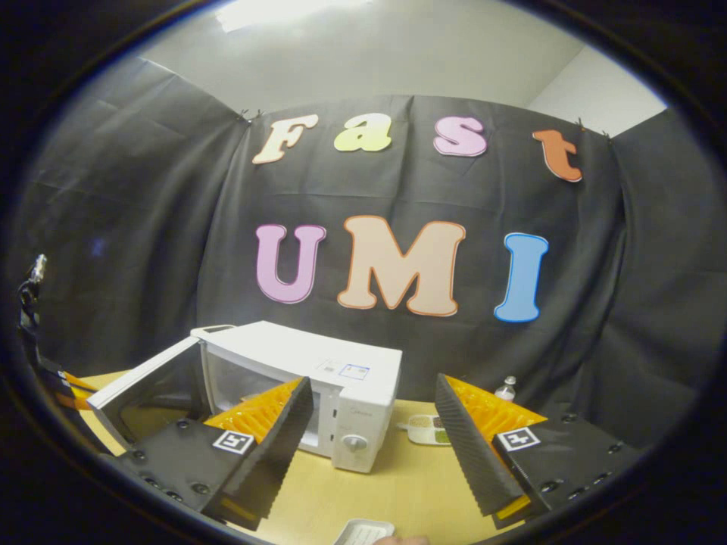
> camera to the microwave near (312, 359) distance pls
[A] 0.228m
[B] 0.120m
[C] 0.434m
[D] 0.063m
C
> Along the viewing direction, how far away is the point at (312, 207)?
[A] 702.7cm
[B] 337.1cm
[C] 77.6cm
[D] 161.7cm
C
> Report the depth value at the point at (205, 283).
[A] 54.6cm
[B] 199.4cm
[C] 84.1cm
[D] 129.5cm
C
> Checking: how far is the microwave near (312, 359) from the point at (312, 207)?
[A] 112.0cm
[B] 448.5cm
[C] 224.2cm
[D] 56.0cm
D
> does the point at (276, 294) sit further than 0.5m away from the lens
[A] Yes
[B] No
A
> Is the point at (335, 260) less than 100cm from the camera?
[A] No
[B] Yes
B
